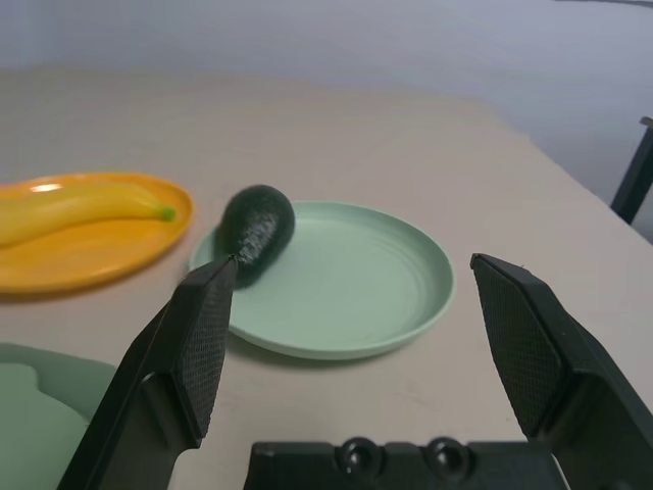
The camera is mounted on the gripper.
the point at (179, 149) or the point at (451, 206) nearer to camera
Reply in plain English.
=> Weighing the point at (179, 149) against the point at (451, 206) for camera distance, the nearer is the point at (451, 206).
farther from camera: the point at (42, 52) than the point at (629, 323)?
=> yes
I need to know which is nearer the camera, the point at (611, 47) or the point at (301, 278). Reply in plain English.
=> Depth-wise, of the point at (611, 47) and the point at (301, 278), the nearer is the point at (301, 278).
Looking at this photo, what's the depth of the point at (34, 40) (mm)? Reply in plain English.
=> Looking through the camera, the point at (34, 40) is about 926 mm away.
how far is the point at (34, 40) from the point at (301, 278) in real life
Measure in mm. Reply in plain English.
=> The point at (301, 278) and the point at (34, 40) sit about 1031 mm from each other.
